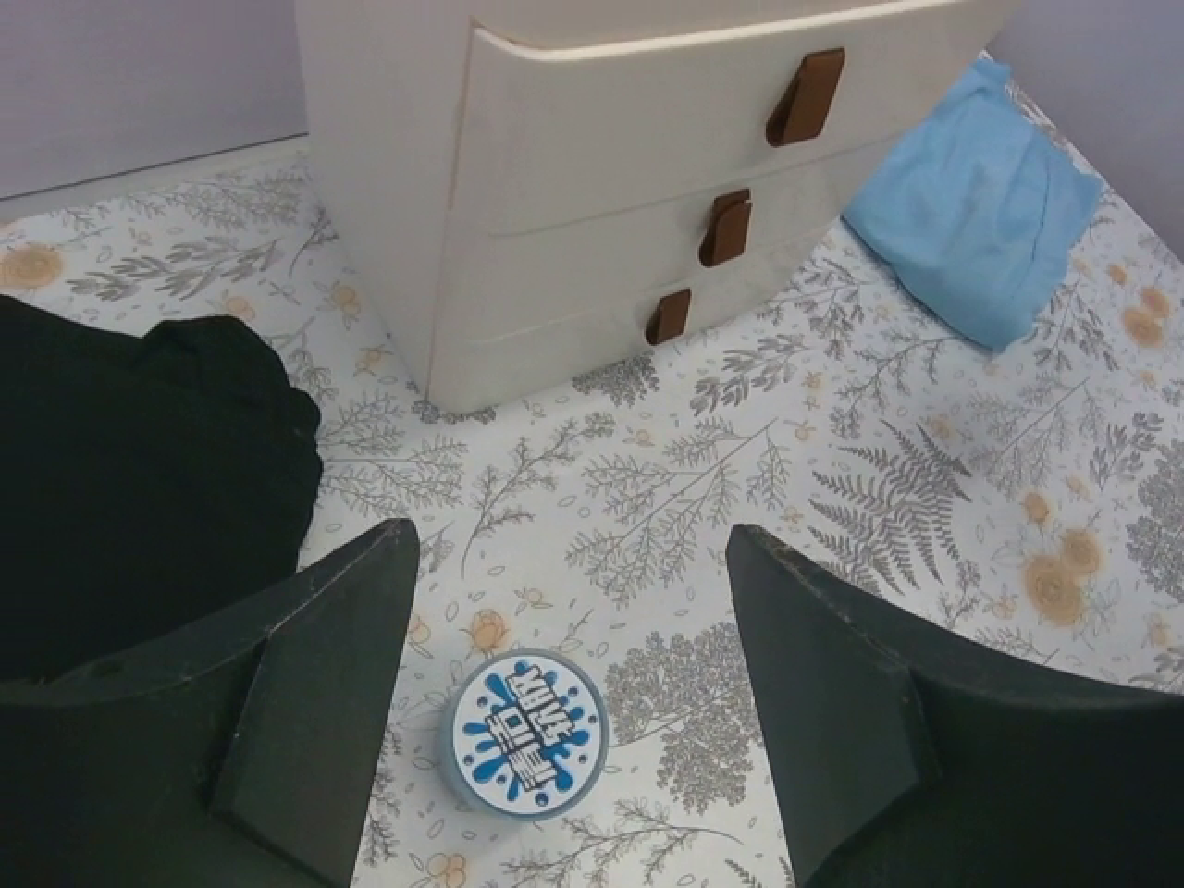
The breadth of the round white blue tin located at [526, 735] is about 6.5 cm.
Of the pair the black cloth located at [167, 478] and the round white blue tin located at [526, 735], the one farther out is the black cloth.
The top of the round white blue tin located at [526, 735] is 7.0 cm above the table.
